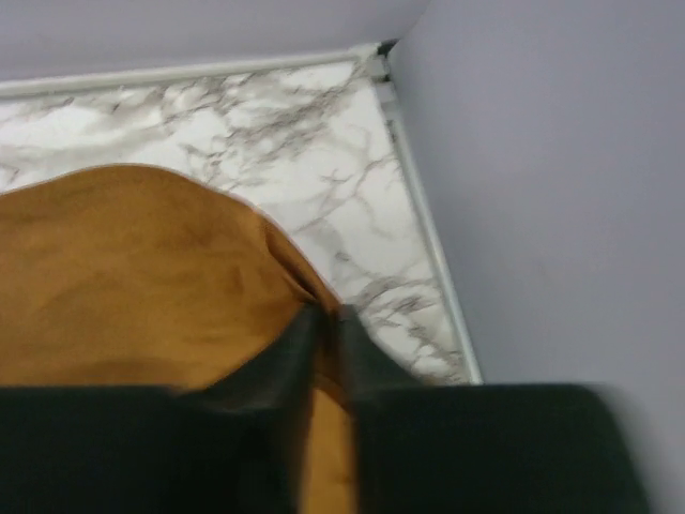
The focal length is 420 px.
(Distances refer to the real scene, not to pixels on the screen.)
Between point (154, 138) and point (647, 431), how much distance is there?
431mm

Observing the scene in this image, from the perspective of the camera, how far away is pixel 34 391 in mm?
34

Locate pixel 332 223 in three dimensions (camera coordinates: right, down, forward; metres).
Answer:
(-0.012, -0.032, 0.376)

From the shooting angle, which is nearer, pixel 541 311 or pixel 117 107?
pixel 117 107

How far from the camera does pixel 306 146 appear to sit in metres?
0.378

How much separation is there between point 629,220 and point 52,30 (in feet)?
1.327

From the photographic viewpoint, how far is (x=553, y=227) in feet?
1.068

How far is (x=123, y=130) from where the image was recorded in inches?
12.82

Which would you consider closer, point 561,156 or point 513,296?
point 561,156

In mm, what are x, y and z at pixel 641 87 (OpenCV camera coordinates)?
(175, -102, 246)

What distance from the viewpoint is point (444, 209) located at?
43.5 cm

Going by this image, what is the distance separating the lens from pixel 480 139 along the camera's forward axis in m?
0.370

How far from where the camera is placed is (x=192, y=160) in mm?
341

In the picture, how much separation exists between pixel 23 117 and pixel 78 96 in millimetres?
40

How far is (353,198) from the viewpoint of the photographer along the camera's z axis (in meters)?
0.387

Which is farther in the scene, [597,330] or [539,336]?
[539,336]

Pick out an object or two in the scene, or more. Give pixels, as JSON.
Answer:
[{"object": "napkin", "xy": [138, 268]}]

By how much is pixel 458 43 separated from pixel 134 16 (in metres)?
0.258
